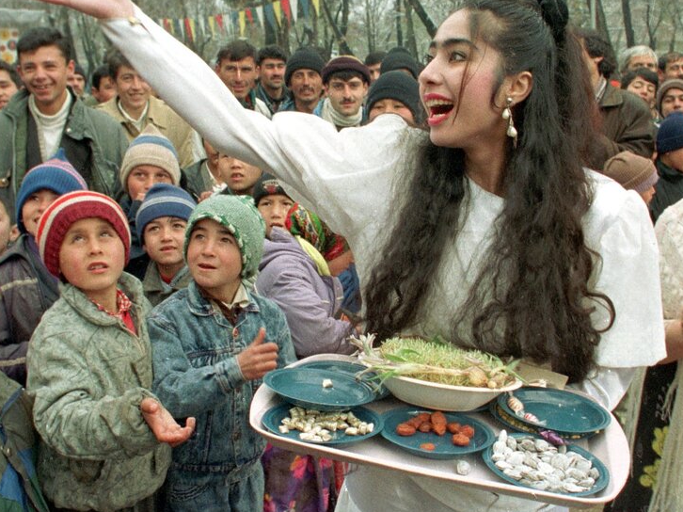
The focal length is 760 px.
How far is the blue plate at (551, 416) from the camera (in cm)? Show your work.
Opposite edges: (492, 403), (609, 425)
Real span ~ 25.4 cm
Span in the image = sqrt((609 - 492)**2 + (425 - 403)**2) = 119 px
Depth = focal length * real span / span in the image = 760 * 25.4 / 119 = 162.2 cm
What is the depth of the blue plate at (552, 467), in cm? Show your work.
Opposite edges: (483, 451), (608, 480)
Real span ~ 24.2 cm
Span in the image = sqrt((608 - 483)**2 + (480 - 451)**2) = 128 px
Depth = focal length * real span / span in the image = 760 * 24.2 / 128 = 143.7 cm
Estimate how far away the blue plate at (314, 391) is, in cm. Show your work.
Opposite edges: (264, 382), (378, 395)
Real span ~ 25.4 cm
Span in the image = sqrt((378 - 264)**2 + (395 - 382)**2) = 115 px
Depth = focal length * real span / span in the image = 760 * 25.4 / 115 = 167.9 cm
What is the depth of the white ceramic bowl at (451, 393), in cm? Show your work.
Opposite edges: (383, 380), (520, 386)
Real span ~ 29.1 cm
Span in the image = sqrt((520 - 383)**2 + (386 - 380)**2) = 137 px
Depth = focal length * real span / span in the image = 760 * 29.1 / 137 = 161.4 cm
